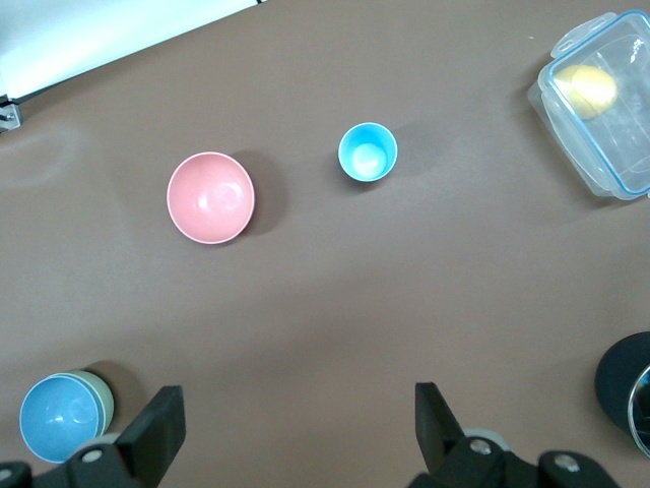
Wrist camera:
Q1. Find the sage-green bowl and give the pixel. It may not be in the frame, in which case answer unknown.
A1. (96, 390)

